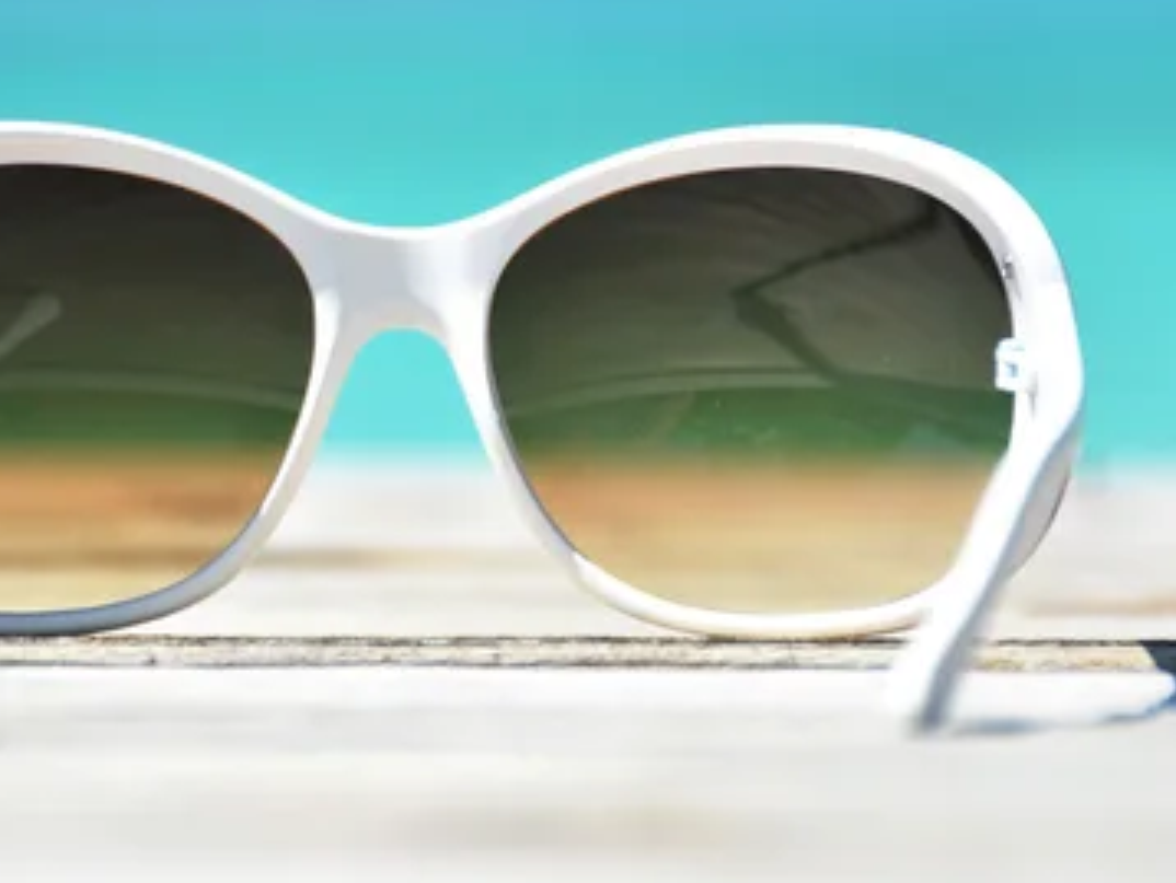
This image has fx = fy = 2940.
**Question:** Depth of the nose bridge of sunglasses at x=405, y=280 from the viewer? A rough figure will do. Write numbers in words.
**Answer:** thirty-two centimetres

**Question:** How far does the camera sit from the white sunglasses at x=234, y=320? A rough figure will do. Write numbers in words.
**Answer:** thirty-two centimetres

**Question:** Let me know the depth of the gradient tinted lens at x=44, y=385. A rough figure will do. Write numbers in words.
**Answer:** thirty-two centimetres

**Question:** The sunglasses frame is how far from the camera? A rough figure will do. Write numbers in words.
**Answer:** thirty-two centimetres

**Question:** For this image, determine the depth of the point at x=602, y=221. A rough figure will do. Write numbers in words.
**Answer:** thirty-two centimetres

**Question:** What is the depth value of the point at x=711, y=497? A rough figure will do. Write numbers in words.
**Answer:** thirty-two centimetres

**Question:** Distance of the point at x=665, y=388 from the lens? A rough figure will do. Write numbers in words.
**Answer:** thirty-two centimetres

